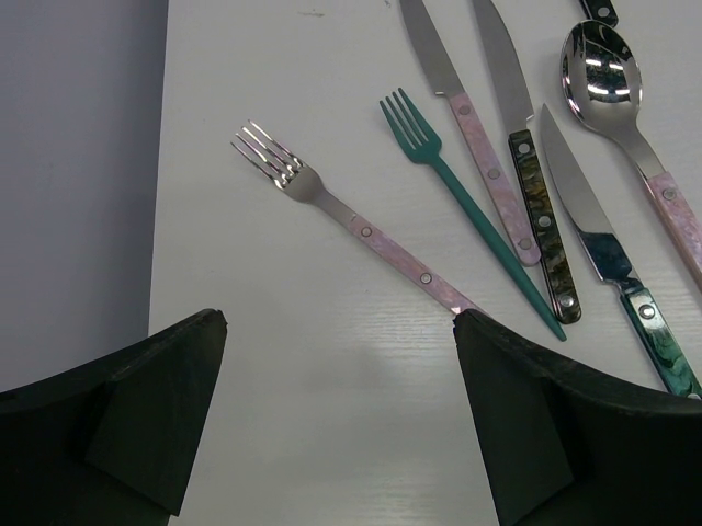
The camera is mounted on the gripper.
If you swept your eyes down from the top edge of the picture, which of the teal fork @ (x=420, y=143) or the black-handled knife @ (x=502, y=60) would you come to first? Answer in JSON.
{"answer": "the black-handled knife"}
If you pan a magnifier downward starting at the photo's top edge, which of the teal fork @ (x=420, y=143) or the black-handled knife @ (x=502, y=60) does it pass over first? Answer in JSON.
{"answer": "the black-handled knife"}
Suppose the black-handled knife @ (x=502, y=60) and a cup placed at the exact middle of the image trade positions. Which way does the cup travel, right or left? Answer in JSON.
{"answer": "right"}
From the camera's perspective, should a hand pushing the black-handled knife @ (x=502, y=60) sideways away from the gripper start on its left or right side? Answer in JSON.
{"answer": "left"}
